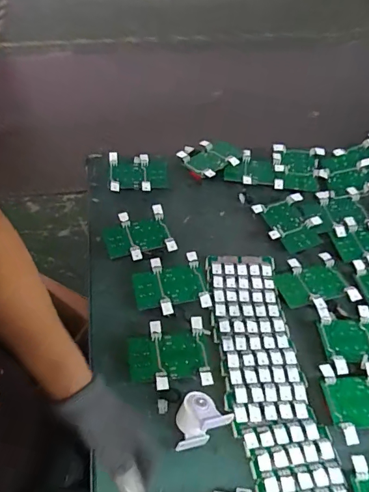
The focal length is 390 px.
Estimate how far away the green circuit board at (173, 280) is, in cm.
67.4
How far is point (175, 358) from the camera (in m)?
0.595
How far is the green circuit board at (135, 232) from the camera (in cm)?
72.4
